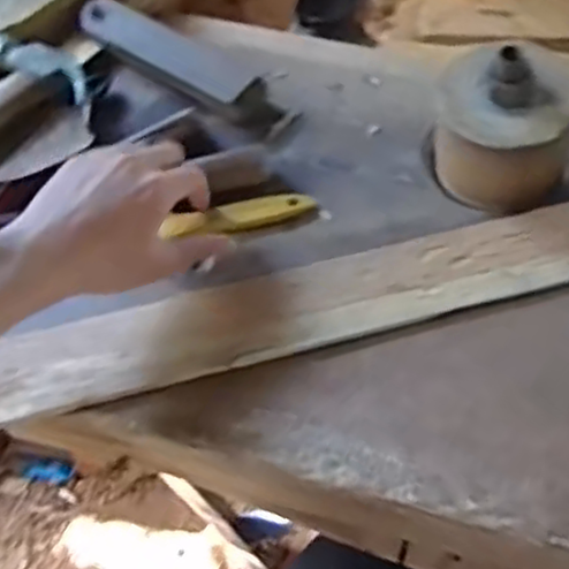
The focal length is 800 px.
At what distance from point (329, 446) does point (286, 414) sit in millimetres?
37

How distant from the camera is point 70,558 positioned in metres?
1.30

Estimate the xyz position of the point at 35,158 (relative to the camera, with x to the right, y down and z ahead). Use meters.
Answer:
(-0.192, -0.099, 0.658)

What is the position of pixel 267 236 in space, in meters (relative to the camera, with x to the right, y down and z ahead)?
(-0.011, -0.036, 0.614)

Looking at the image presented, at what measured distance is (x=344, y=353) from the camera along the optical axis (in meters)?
0.55

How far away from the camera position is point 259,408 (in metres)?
0.54

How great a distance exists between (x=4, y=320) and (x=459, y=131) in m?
0.32

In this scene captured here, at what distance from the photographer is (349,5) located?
837 mm

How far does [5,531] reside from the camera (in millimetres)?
1362

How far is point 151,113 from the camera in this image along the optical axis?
2.282 ft

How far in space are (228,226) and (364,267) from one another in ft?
0.38

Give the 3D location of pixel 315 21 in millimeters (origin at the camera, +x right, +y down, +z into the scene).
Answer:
(33, -273, 836)

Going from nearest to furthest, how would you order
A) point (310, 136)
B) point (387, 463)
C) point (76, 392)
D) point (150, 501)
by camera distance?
point (387, 463), point (76, 392), point (310, 136), point (150, 501)

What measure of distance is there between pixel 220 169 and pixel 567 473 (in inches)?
12.93

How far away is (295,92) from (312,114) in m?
0.03

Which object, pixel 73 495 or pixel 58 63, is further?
pixel 73 495

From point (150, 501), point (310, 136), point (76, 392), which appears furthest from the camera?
point (150, 501)

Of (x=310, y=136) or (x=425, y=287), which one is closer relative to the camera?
(x=425, y=287)

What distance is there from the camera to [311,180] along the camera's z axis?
0.63m

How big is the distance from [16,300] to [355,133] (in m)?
0.29

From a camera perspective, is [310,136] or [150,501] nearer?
[310,136]

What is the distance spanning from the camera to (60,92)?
2.199ft

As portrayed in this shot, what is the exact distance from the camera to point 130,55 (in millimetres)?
724
